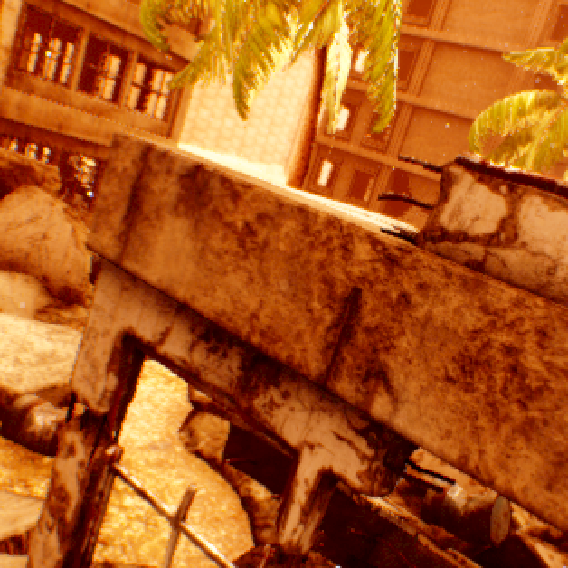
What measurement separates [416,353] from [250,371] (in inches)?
39.7

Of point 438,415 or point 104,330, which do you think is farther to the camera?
point 104,330

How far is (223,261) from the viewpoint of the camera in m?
2.83

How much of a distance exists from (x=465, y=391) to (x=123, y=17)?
16.6 m

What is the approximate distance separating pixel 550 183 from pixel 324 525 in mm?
3528

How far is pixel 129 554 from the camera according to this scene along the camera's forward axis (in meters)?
6.10

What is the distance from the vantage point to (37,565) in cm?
395

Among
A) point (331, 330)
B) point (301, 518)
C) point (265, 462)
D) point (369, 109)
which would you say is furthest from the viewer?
point (369, 109)

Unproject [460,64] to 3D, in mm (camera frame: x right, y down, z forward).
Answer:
(8405, -10333, 26593)

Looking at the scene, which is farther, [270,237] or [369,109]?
[369,109]

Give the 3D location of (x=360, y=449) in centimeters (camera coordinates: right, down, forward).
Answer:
(33, 69, 238)

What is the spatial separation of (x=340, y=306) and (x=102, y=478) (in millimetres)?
2111

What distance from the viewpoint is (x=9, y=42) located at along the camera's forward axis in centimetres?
1463

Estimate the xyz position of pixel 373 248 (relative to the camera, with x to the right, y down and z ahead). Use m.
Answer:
(0.37, -0.14, 2.28)

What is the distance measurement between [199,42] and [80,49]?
3300 mm

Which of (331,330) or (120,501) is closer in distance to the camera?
(331,330)

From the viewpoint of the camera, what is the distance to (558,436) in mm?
1760

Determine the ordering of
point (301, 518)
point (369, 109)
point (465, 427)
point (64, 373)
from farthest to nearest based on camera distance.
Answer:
point (369, 109), point (64, 373), point (301, 518), point (465, 427)

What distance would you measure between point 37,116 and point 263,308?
1481cm

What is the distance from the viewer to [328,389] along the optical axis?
2.39m

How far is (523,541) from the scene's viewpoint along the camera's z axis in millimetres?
5469

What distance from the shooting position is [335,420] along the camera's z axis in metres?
2.47

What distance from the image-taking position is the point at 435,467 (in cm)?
746
